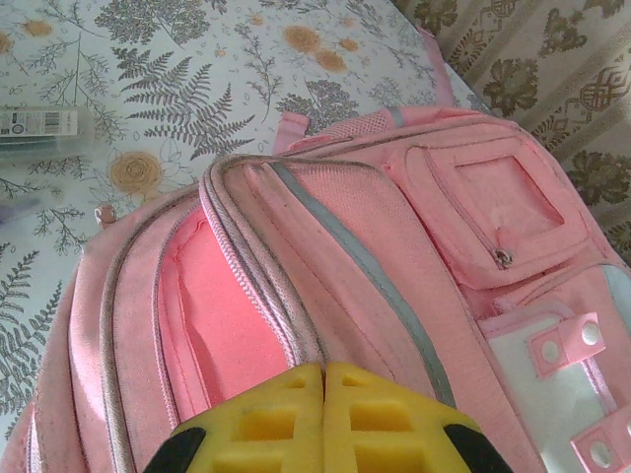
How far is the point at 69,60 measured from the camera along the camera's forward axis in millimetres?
341

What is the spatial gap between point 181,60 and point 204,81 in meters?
0.032

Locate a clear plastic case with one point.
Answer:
(39, 123)

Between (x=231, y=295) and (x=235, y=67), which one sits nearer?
(x=231, y=295)

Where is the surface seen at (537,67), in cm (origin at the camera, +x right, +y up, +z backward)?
(24.0, 18.4, -41.6)

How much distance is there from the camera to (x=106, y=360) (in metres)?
0.158

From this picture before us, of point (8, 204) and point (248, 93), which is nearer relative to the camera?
point (8, 204)

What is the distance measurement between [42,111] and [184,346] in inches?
9.91

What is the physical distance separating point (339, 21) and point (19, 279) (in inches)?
16.25

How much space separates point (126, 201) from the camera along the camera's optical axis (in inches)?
11.95

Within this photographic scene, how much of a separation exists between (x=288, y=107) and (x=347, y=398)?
34.8 cm

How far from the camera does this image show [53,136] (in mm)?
291

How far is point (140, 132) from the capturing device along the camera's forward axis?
0.330 meters

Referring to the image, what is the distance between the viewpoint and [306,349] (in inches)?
4.02

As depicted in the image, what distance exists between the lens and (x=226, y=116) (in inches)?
14.13

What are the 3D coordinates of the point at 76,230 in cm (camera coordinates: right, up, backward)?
(-18.1, 0.5, -28.6)

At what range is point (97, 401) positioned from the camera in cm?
16.1

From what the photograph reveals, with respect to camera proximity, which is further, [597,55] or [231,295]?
[597,55]
